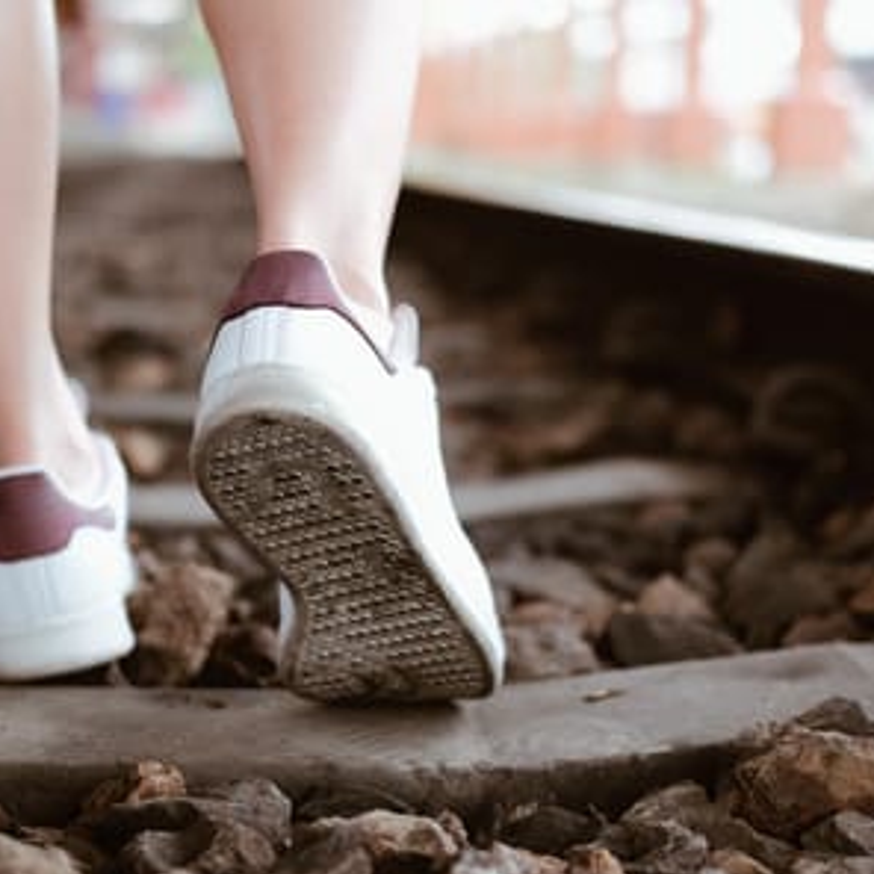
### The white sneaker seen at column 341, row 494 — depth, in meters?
1.262 meters

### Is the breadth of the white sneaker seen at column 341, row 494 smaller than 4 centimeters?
no

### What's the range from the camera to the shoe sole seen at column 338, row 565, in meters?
1.290 meters

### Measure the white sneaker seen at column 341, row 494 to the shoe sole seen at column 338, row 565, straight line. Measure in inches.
1.6 inches

